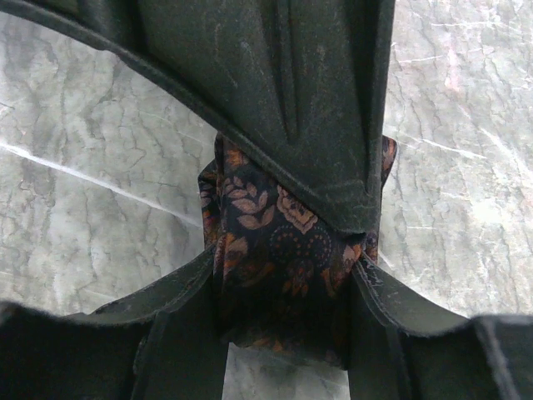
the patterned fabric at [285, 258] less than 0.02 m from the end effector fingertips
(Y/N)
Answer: N
